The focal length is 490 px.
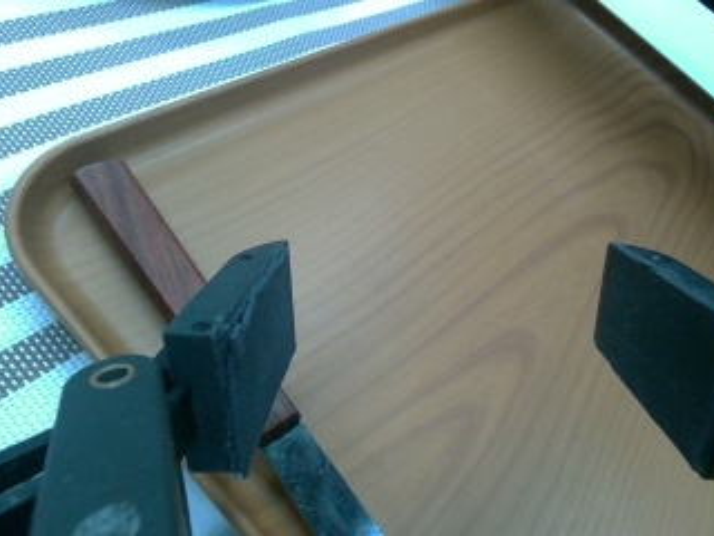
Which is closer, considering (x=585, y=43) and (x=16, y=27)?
(x=16, y=27)

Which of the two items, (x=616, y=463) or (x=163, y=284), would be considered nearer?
(x=163, y=284)

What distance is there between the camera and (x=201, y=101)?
7.01 inches

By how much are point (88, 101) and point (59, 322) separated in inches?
3.38

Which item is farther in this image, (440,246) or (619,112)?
(619,112)

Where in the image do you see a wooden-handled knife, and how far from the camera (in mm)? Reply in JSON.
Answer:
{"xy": [139, 235], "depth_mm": 144}

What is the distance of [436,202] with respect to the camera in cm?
19.9

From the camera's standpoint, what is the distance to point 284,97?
20.1 centimetres

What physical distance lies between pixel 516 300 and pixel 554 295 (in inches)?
0.76

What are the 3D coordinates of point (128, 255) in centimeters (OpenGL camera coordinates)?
(-6.4, 0.3, -14.2)

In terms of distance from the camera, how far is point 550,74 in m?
0.279

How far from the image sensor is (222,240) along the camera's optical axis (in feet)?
0.531

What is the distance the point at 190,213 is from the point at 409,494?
0.111 m

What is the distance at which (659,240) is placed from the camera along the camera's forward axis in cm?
23.2

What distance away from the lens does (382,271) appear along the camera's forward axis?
174mm

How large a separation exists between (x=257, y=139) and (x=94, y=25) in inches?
3.24

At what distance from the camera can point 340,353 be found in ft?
0.503

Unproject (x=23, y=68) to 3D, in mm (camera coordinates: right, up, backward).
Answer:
(-117, 70, -179)
